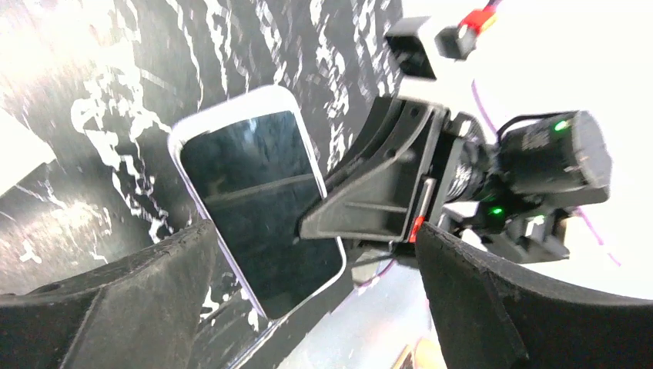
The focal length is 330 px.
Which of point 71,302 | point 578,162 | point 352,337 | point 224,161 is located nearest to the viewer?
point 71,302

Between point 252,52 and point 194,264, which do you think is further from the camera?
point 252,52

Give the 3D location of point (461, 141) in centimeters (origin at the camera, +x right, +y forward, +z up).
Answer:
(9.8, 23.0, 3.2)

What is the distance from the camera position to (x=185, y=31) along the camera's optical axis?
284mm

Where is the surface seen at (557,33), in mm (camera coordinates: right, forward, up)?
(355, 491, 231)

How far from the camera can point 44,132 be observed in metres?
0.217

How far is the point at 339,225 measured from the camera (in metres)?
0.233

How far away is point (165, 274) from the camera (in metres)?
0.100

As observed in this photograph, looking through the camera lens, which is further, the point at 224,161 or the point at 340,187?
the point at 340,187

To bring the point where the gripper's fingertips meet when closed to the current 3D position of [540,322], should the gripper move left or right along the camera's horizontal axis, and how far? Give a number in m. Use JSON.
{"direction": "right", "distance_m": 0.046}

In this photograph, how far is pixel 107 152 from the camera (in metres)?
0.247

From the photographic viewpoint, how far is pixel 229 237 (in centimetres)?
19.8

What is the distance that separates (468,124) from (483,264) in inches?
6.03

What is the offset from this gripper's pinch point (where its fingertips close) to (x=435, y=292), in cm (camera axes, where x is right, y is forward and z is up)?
(4.5, -2.6, -2.1)

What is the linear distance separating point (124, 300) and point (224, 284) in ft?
0.896

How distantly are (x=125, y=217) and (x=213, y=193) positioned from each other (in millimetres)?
123

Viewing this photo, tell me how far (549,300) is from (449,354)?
0.191 ft

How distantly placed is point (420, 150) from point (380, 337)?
50.0cm

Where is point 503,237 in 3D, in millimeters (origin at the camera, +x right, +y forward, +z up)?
(165, 299, -45)

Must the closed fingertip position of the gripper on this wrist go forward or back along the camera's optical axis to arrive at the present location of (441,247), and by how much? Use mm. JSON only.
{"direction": "back", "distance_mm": 32}

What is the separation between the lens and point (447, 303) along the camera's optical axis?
113 millimetres

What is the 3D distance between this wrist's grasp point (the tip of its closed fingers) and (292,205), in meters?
0.066

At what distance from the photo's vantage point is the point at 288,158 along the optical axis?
201 mm

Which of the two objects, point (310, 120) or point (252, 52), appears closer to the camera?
point (252, 52)

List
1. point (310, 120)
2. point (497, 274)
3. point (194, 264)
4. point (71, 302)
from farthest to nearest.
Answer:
1. point (310, 120)
2. point (194, 264)
3. point (497, 274)
4. point (71, 302)

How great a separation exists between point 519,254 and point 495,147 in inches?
4.43

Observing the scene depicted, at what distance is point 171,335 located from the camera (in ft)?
0.340
